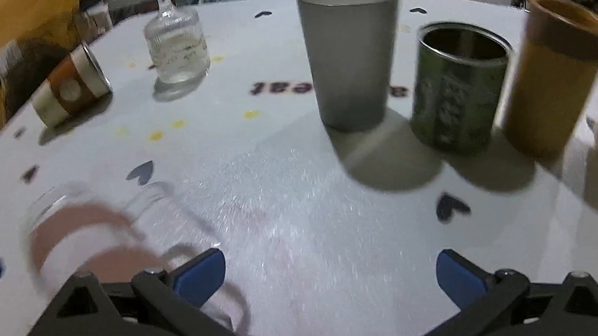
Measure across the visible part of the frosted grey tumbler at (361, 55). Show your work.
Real span ≈ 6.4 cm
Edges: (307, 50), (391, 59)
Span in the image = sqrt((391 - 307)^2 + (59 - 50)^2) = 84 px
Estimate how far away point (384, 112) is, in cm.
28.1
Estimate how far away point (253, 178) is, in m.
0.248
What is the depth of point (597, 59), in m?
0.170
